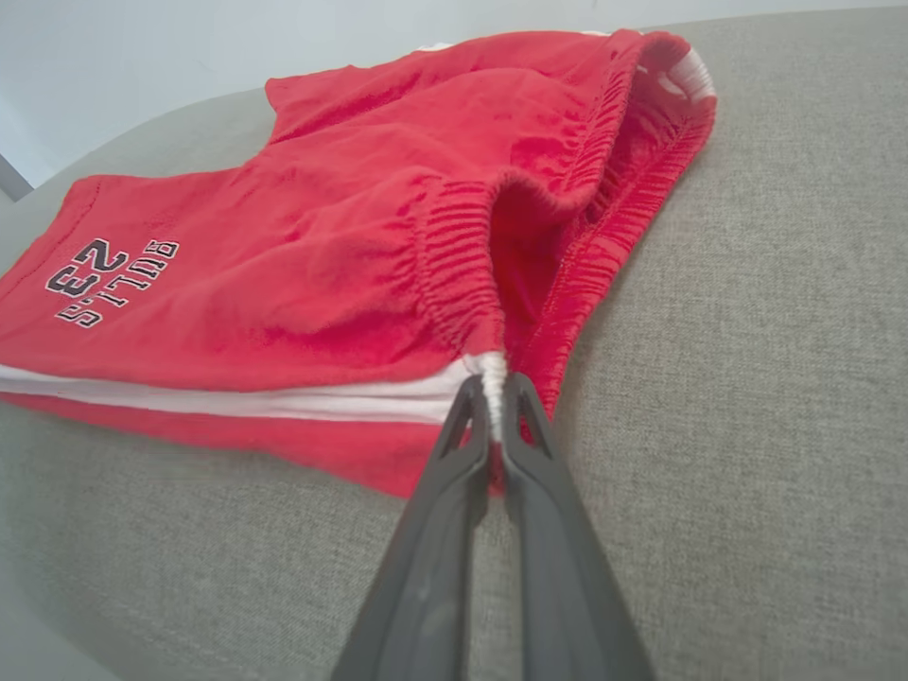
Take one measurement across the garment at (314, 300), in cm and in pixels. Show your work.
Real size ~ 29.2 cm
Endpoints: (83, 421), (714, 92)
Apparent size = sqrt((714 - 83)**2 + (421 - 92)**2) = 712 px
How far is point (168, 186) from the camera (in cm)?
26.6
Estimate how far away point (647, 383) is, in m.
0.137
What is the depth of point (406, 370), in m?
0.135
